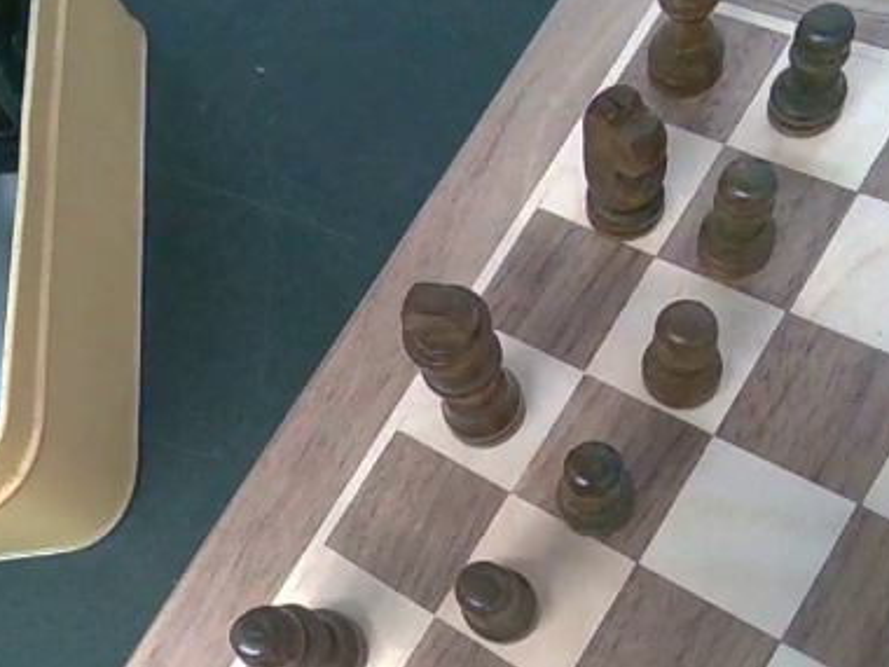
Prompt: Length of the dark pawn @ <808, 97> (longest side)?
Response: 0.027 meters.

